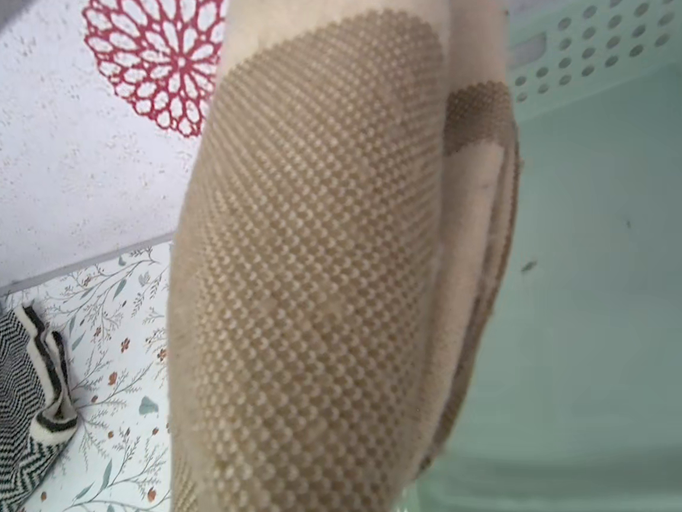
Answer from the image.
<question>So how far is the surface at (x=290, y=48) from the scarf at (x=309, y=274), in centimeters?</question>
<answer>I get 5.3 centimeters.</answer>
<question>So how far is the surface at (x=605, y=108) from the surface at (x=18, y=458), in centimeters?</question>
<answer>I get 66.5 centimeters.</answer>
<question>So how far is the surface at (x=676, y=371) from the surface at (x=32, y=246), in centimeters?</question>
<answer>I get 80.5 centimeters.</answer>
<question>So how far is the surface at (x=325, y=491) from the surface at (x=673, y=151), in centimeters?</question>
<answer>I get 35.1 centimeters.</answer>
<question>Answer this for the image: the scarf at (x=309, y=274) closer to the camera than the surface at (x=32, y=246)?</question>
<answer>yes</answer>
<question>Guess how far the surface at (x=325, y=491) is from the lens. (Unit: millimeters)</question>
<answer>Its depth is about 61 millimeters.</answer>
